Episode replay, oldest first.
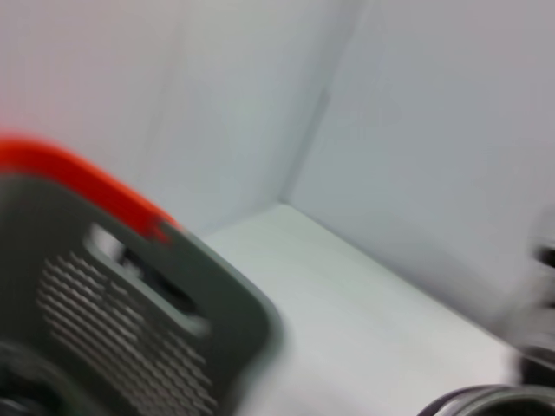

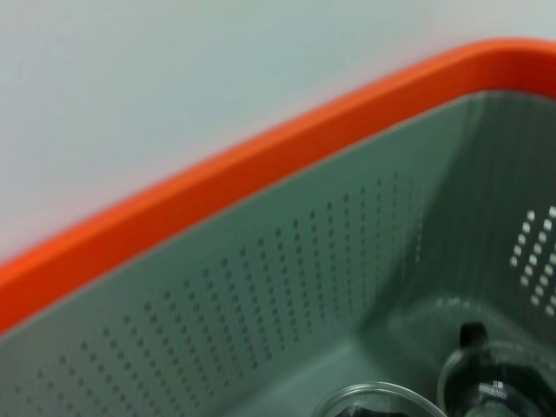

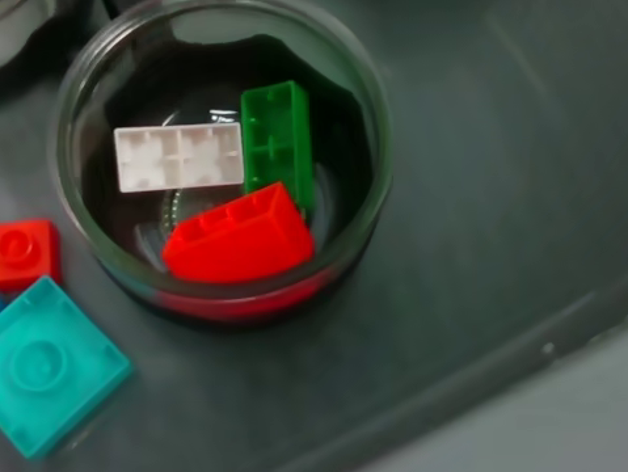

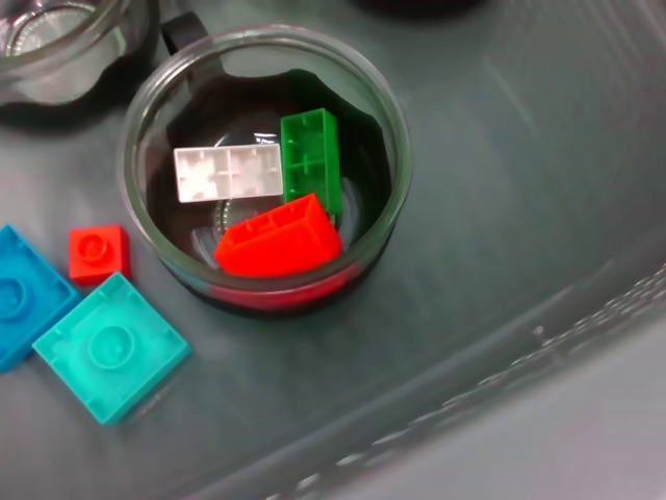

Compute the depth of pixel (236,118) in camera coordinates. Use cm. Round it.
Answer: 20cm
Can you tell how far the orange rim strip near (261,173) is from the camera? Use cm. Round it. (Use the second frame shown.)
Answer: 22cm
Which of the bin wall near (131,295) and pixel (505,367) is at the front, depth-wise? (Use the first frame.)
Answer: the bin wall near (131,295)
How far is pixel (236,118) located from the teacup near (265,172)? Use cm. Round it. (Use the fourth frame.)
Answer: 2cm
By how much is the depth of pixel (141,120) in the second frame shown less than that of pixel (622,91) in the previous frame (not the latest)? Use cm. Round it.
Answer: 3cm
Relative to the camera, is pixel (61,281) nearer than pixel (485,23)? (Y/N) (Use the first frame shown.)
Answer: Y
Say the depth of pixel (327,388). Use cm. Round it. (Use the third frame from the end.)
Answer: 33cm
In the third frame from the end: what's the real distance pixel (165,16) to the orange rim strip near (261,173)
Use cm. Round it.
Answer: 7cm
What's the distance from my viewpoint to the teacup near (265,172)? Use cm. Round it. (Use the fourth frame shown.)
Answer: 20cm
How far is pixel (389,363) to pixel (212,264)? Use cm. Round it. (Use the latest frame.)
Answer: 6cm
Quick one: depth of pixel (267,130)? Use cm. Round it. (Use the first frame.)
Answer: 75cm
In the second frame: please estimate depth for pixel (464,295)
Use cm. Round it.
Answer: 36cm
